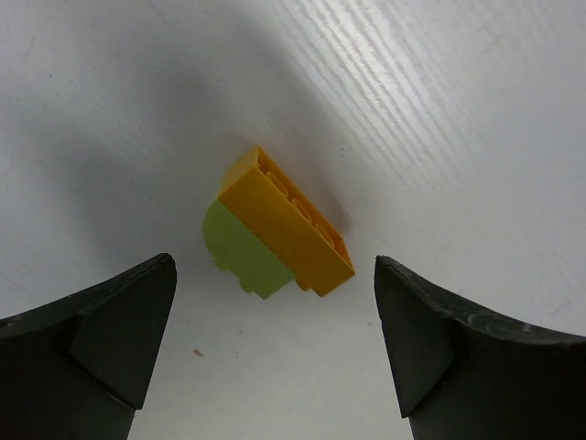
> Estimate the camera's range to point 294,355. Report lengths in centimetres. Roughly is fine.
22 centimetres.
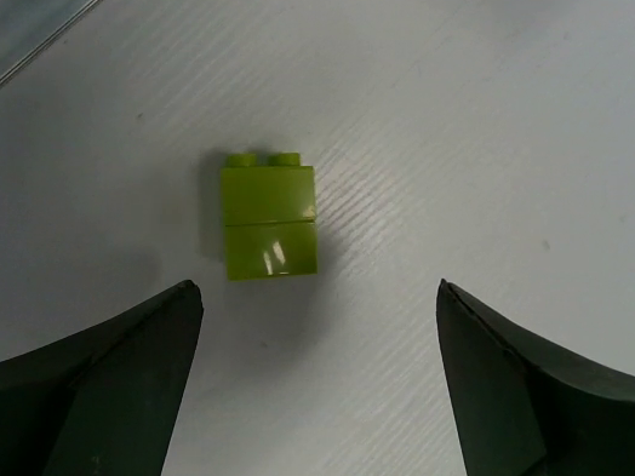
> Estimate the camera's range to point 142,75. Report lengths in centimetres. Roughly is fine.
18 centimetres.
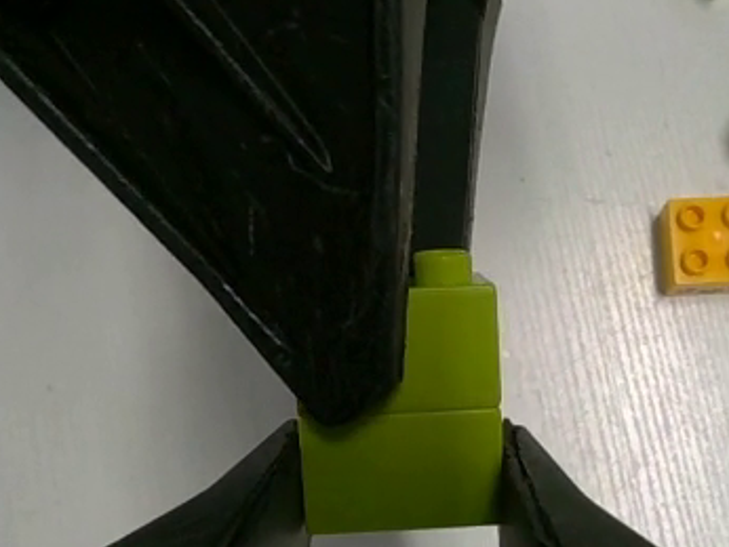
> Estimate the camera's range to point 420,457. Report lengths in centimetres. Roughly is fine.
13 centimetres.
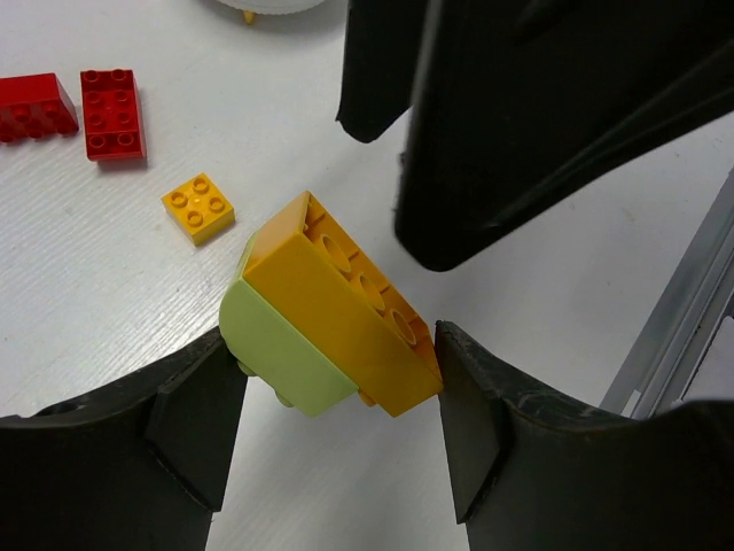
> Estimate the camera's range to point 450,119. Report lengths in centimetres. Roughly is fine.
6 centimetres.
